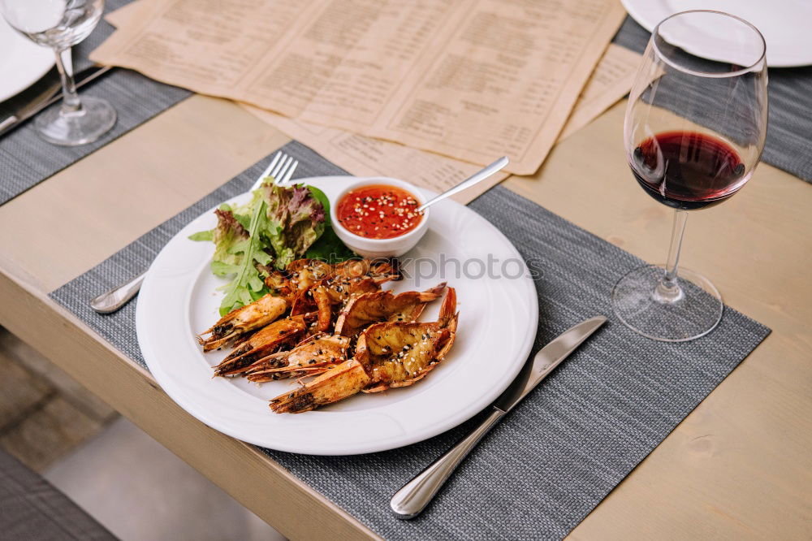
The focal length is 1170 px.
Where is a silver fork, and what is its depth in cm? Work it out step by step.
Pixel: (134, 285)
Endpoints: (97, 311), (298, 160)
Apparent size = sqrt((298 - 97)**2 + (311 - 160)**2) = 251 px
Real size ~ 18.4 cm
Depth = focal length * real size / apparent size = 1170 * 18.4 / 251 = 85.8 cm
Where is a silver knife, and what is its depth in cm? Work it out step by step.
Pixel: (499, 408)
Endpoints: (395, 514), (597, 316)
Apparent size = sqrt((597 - 395)**2 + (514 - 316)**2) = 283 px
Real size ~ 18.4 cm
Depth = focal length * real size / apparent size = 1170 * 18.4 / 283 = 76.1 cm
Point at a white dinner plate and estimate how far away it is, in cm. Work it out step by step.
Pixel: (360, 413)
Endpoints: (145, 358), (535, 322)
Apparent size = sqrt((535 - 145)**2 + (358 - 322)**2) = 392 px
Real size ~ 26.1 cm
Depth = focal length * real size / apparent size = 1170 * 26.1 / 392 = 77.9 cm
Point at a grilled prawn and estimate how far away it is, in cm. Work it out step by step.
Pixel: (379, 361)
Endpoints: (277, 413), (457, 317)
Apparent size = sqrt((457 - 277)**2 + (413 - 317)**2) = 204 px
Real size ~ 13.4 cm
Depth = focal length * real size / apparent size = 1170 * 13.4 / 204 = 76.9 cm
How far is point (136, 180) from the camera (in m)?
0.96
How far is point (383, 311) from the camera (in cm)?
80.1
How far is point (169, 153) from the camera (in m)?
0.99
